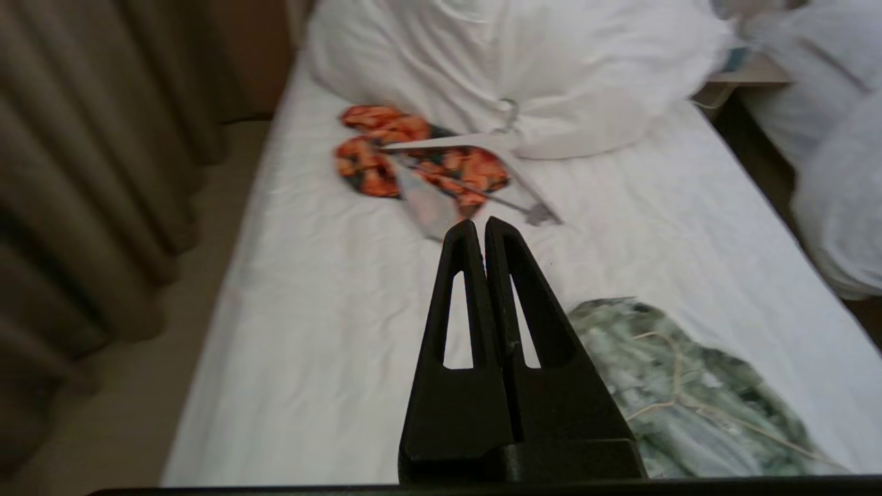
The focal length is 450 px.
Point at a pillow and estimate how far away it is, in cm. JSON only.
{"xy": [595, 60], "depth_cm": 97.0}
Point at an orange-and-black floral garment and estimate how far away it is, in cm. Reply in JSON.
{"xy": [387, 126], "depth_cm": 108.5}
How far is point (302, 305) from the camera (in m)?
0.79
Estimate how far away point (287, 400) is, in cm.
67.5
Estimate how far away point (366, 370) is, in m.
0.72
